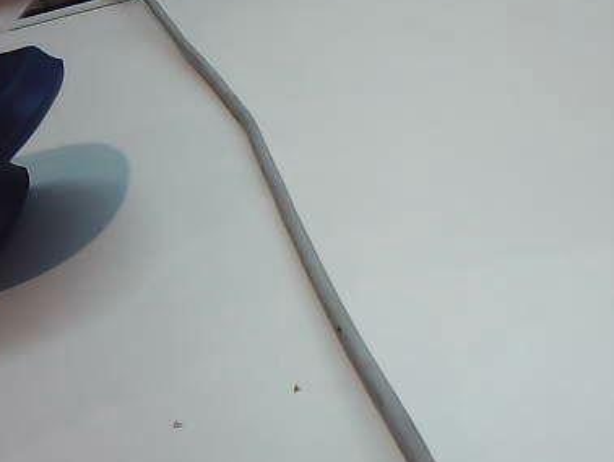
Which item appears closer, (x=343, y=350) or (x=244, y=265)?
(x=343, y=350)

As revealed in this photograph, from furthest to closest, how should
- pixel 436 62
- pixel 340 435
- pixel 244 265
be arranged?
pixel 436 62 → pixel 244 265 → pixel 340 435

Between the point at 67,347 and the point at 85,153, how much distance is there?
5.63 inches

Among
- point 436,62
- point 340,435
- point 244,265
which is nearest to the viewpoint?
point 340,435

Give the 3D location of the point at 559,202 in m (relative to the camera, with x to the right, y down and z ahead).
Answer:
(0.094, -0.010, 0.266)

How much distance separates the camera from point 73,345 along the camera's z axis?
0.995 feet

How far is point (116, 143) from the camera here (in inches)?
16.18

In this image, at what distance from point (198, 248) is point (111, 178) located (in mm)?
91

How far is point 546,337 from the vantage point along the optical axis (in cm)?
22.7

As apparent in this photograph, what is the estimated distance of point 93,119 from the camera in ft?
1.44

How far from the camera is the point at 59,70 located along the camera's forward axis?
32.3 centimetres

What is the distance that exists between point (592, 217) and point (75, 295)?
214 millimetres

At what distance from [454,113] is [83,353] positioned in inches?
7.26

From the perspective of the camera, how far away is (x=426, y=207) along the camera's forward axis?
0.29 meters

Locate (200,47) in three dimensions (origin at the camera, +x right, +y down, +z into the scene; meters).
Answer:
(-0.065, -0.113, 0.464)

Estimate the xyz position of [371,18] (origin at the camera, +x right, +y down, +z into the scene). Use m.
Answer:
(0.037, -0.121, 0.418)

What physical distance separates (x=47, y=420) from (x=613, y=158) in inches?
9.02

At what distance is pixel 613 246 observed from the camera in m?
0.24

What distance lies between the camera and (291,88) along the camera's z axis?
1.290 feet

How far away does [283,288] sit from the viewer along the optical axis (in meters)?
0.28

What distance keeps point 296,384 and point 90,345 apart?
0.10 m

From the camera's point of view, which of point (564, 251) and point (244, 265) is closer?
point (564, 251)

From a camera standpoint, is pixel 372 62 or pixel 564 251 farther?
pixel 372 62
